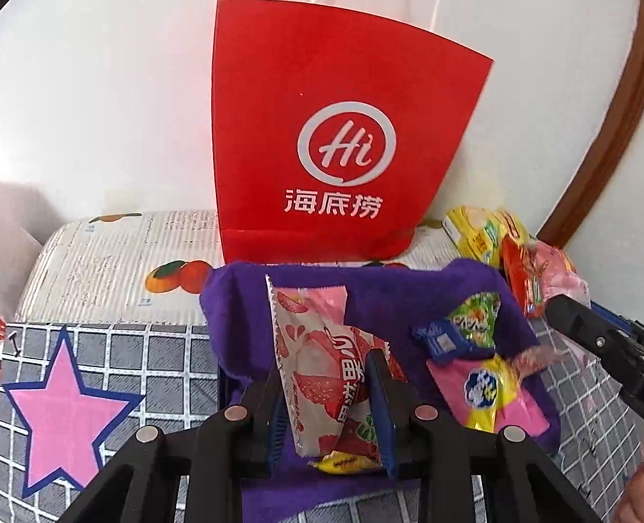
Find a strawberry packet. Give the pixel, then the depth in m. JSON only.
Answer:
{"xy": [325, 371], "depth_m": 0.099}

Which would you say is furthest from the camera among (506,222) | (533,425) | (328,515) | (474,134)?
(506,222)

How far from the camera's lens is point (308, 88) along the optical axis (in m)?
0.20

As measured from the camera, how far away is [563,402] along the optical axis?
0.847 ft

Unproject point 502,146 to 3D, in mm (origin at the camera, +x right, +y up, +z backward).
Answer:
(296, 197, -398)

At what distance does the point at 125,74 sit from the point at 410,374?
0.45m

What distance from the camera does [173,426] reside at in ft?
0.65

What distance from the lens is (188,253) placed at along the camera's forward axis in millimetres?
334

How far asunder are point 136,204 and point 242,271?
22.2 centimetres

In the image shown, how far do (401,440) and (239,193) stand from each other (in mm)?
248

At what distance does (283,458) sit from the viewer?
196mm

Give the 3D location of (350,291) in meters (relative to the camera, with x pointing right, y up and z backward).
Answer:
(0.031, -0.032, -0.311)

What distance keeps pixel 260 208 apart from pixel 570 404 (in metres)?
0.46

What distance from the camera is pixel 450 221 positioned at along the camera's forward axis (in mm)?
430

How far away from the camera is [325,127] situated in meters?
0.22

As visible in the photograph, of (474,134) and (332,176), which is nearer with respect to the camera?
(332,176)

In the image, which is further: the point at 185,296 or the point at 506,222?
the point at 506,222

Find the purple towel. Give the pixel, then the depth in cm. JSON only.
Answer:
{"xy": [431, 294], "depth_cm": 32.7}

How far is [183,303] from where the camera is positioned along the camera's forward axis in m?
0.29
